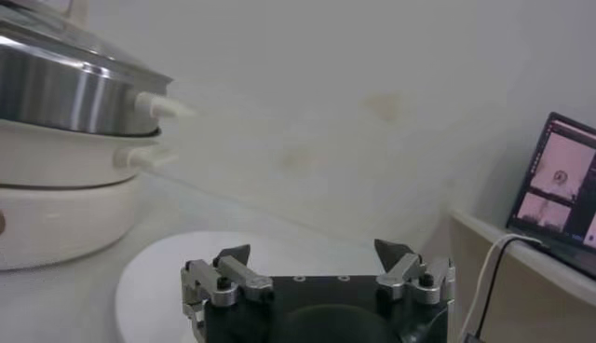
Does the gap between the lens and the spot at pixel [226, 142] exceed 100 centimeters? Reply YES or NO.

NO.

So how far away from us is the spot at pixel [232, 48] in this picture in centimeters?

65.1

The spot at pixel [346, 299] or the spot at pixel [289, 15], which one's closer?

spot at pixel [346, 299]

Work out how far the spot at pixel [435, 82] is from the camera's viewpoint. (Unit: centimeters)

67.0

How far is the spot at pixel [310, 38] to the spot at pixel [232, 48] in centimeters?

16.6

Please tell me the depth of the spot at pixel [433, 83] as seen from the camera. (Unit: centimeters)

66.9

